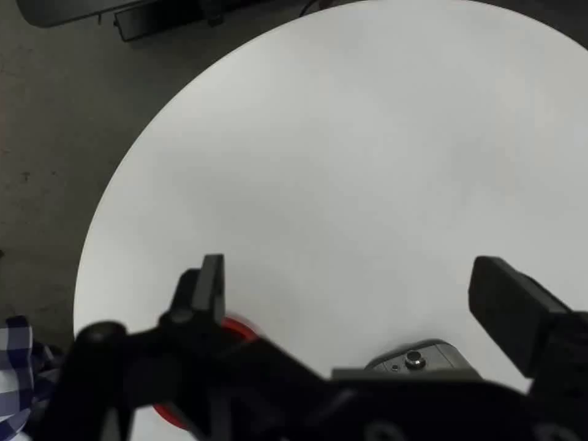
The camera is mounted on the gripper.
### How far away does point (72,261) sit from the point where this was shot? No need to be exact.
It's 1.51 m away.

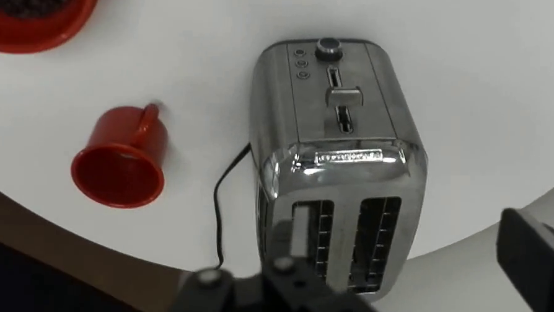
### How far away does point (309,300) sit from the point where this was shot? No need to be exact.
It's 0.10 m away.

